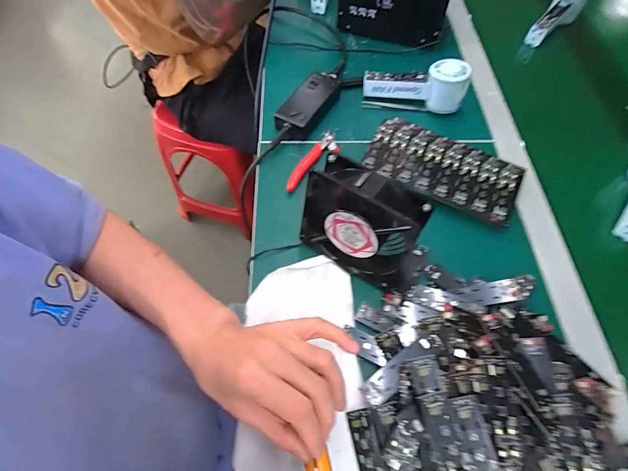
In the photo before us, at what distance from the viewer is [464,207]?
0.439 metres

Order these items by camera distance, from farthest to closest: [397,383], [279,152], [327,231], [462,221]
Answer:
[279,152], [462,221], [327,231], [397,383]

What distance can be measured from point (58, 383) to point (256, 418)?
147 millimetres

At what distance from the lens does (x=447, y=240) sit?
1.551ft

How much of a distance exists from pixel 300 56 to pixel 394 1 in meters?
0.175

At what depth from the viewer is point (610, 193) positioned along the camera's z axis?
0.528 metres

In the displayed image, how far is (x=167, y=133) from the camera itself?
3.159 feet

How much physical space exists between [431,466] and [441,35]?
2.059 ft

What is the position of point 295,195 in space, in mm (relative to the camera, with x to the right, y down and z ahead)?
(-25, -53, 458)

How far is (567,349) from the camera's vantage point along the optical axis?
36.2 cm

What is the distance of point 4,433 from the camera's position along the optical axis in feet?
0.676

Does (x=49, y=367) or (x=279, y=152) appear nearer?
(x=49, y=367)

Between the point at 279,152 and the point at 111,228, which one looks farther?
the point at 279,152

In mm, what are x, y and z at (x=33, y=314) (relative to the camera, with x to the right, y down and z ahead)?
(-197, 56, 244)

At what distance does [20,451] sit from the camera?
0.215 metres

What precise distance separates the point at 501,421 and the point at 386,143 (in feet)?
1.139

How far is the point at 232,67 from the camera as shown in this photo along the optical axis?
803 mm

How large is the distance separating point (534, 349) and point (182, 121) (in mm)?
823

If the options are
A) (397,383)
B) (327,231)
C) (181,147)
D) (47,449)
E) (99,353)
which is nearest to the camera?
(47,449)

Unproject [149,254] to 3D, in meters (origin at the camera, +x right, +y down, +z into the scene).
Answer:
(-0.167, 0.019, 0.352)

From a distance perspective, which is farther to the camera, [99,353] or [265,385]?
[99,353]

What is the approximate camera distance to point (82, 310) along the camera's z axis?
28.2 centimetres

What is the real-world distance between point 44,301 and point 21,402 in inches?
2.65
